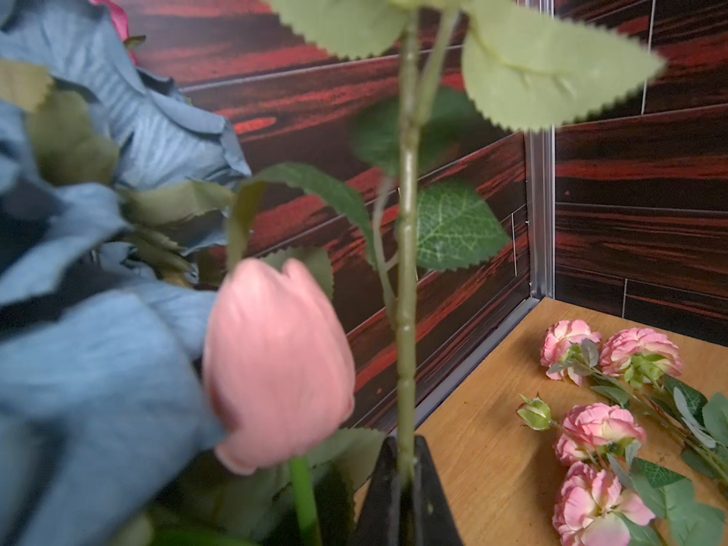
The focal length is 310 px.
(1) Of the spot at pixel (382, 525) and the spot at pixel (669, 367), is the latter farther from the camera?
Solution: yes
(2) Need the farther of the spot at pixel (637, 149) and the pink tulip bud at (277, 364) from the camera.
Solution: the spot at pixel (637, 149)
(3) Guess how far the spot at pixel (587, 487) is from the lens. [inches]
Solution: 8.5 inches
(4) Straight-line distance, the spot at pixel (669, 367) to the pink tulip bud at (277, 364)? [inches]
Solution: 16.8 inches
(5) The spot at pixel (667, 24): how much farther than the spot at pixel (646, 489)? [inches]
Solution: 4.2 inches
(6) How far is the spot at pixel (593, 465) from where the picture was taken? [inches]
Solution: 9.2 inches
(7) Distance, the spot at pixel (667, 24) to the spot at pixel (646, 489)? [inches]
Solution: 17.0 inches
